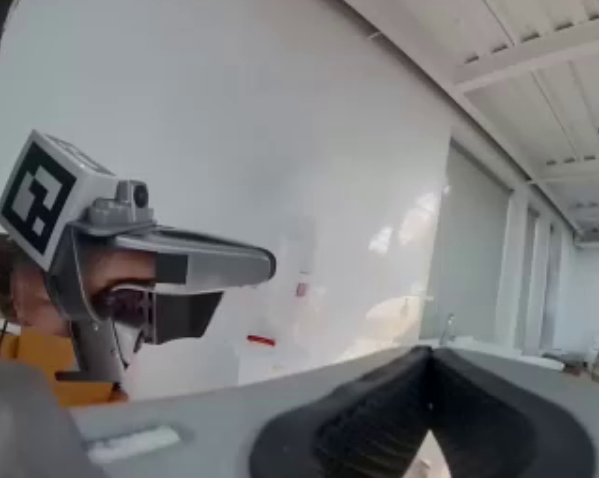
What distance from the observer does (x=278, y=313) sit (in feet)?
3.962

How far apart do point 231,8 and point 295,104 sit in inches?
24.51

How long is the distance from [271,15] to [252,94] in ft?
1.651

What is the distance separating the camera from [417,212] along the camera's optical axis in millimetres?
1897

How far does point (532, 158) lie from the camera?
8.108ft

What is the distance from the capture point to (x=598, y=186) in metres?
2.319

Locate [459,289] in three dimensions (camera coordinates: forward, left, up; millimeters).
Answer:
(2415, -1490, -538)

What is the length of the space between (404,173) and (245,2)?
4.740 ft

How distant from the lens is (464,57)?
1.626 metres

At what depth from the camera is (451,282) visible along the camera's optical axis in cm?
234.9

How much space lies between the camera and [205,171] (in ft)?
4.371

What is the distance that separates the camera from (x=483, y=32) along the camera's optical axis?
1.336 meters

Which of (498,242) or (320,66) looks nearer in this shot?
(320,66)

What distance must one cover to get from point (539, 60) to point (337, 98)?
1384 mm

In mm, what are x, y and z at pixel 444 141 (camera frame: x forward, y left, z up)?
(2006, -1140, 814)

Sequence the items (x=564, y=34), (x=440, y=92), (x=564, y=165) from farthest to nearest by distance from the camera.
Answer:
1. (x=564, y=165)
2. (x=440, y=92)
3. (x=564, y=34)

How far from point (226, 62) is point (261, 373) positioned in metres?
1.385

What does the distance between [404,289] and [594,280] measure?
4472 millimetres

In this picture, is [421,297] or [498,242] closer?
[421,297]

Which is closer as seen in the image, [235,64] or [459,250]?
[235,64]

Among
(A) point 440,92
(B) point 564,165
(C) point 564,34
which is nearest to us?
(C) point 564,34

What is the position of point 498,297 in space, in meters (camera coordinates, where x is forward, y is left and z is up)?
(2.832, -2.339, -0.802)

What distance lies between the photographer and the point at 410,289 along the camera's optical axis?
1.887 metres
